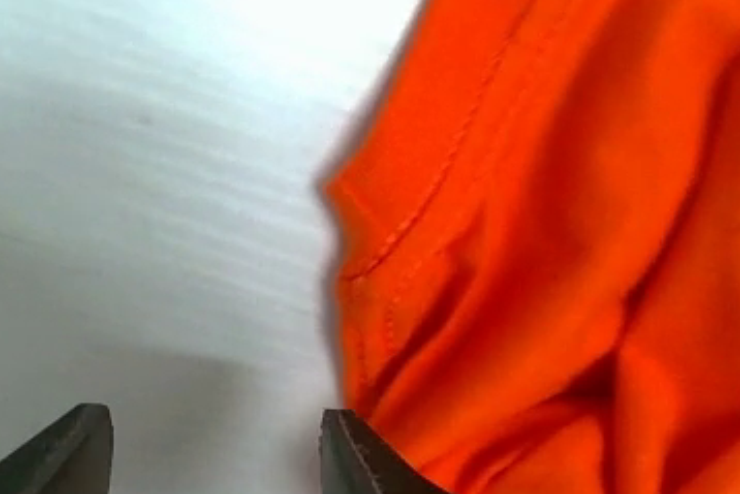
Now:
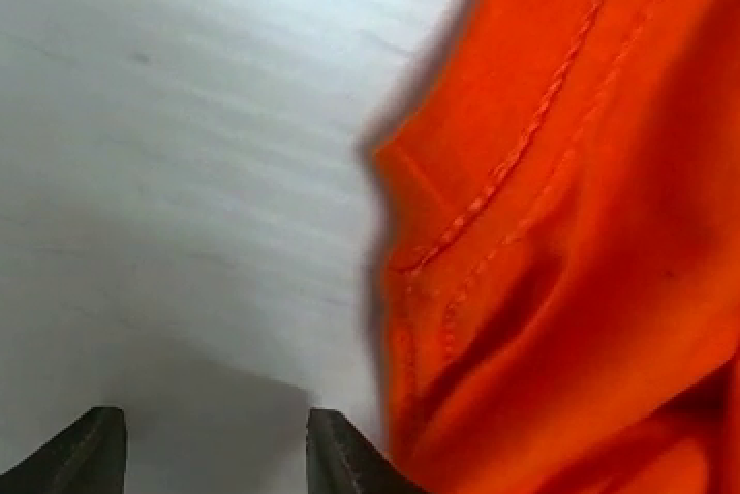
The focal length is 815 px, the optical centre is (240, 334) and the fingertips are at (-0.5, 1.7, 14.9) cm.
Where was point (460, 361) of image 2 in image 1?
[400, 354]
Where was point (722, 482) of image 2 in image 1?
[614, 448]
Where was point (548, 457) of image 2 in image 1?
[474, 431]
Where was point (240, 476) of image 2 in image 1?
[220, 464]
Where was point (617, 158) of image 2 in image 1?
[511, 189]
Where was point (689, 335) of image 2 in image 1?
[575, 327]
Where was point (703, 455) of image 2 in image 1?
[599, 427]
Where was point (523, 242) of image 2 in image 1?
[443, 255]
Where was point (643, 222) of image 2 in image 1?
[534, 238]
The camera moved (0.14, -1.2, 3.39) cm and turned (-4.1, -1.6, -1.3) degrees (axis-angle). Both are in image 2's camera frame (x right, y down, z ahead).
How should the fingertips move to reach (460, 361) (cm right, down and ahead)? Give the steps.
Match in image 1: (400, 354)
Lens distortion: small
Corrected for the turn = (400, 354) rotated by (4.1, 1.6, 1.3) degrees = (424, 300)
Disparity in y = 300 - 361 = -61 px
Pixels from centre = 300 - 334 = -34 px
Depth = (focal length · move down - pixels from centre · move ahead) / disparity = (815 · (-1.2) - (-34) · 3.39) / (-61) = (-978 - (-115.26)) / (-61) = -862.74 / (-61) = 14.1 cm
Right of the camera = (x - centre x) · depth / focal length = (460 - 240) · 14.1 / 815 = 3.8 cm
Down from the camera = (y - centre y) · depth / focal length = (361 - 334) · 14.1 / 815 = 0.5 cm
From the fingertips = (right, down, depth) - fingertips = (3.8, 0.5, 14.1) - (-0.5, 1.7, 14.9) = (4.3, -1.2, -0.8) cm
Would the fingertips close on that exact spot? maybe
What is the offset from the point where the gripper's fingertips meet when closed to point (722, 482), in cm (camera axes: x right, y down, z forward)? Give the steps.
Match in image 1: (614, 448)
Lens distortion: small
Corrected for the turn = (614, 448) rotated by (4.1, 1.6, 1.3) degrees = (637, 399)
Disparity in x = 637 - 722 = -85 px
Pixels from centre = 637 - 240 = 397 px
Depth = (focal length · move right - pixels from centre · move ahead) / disparity = (815 · 0.14 - 397 · 3.39) / (-85) = (114.1 - 1345.83) / (-85) = -1231.73 / (-85) = 14.5 cm
Right of the camera = (x - centre x) · depth / focal length = (722 - 240) · 14.5 / 815 = 8.6 cm
Down from the camera = (y - centre y) · depth / focal length = (482 - 334) · 14.5 / 815 = 2.6 cm
From the fingertips = (right, down, depth) - fingertips = (8.6, 2.6, 14.5) - (-0.5, 1.7, 14.9) = (9.1, 0.9, -0.4) cm
Would the fingertips close on that exact spot? no
